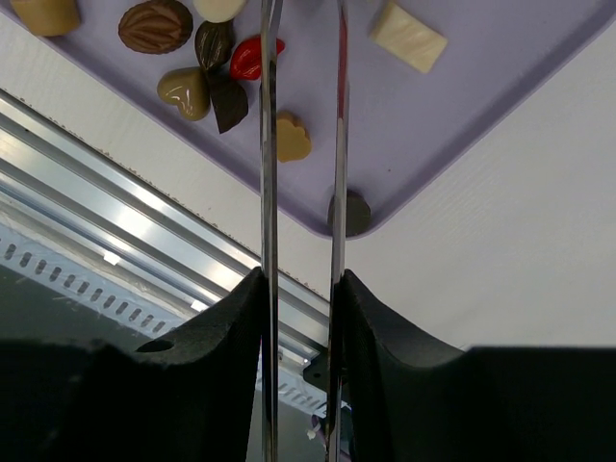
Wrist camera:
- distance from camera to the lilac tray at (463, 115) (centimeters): 22
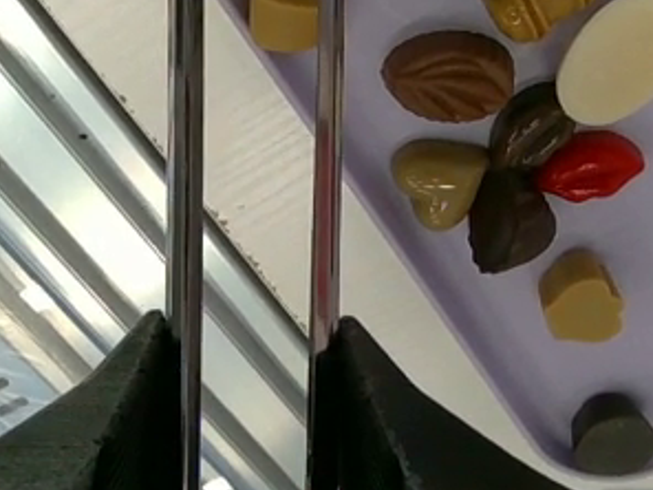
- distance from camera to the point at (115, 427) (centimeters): 9
